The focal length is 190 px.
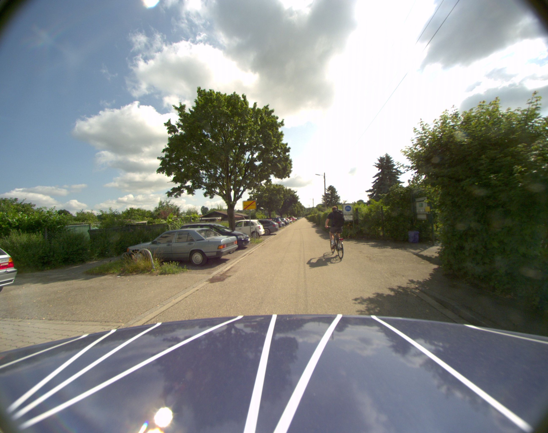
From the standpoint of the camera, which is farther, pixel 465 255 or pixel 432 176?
pixel 432 176

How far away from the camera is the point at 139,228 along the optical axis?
12.2 m

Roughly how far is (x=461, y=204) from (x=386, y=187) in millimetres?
37169

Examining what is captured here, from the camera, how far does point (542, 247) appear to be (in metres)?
2.61

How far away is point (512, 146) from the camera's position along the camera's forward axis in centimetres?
299

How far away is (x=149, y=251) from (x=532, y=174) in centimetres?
953

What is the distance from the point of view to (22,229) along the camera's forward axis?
24.6 feet

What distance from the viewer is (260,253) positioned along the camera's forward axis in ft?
31.5

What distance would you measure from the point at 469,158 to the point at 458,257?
1.94 metres

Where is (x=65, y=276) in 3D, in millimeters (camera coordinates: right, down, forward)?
(-7297, 2025, 6703)

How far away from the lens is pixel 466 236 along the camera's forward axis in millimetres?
3743

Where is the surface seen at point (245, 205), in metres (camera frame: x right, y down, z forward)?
(-2.05, -0.89, 13.29)

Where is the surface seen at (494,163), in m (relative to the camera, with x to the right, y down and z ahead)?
(3.41, -0.85, 2.98)

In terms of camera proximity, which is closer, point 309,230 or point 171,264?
point 171,264

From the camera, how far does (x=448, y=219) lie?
4111 mm

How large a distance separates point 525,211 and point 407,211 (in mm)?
7168

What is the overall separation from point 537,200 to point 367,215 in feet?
29.5

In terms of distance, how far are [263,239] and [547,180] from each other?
1376 centimetres

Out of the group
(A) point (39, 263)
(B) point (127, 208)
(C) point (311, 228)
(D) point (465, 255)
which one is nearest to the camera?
(D) point (465, 255)

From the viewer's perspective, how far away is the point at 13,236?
292 inches

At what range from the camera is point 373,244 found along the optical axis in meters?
9.76

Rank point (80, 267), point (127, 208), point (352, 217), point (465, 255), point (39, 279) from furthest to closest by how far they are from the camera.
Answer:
point (127, 208) → point (352, 217) → point (80, 267) → point (39, 279) → point (465, 255)

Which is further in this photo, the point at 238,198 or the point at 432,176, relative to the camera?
the point at 238,198
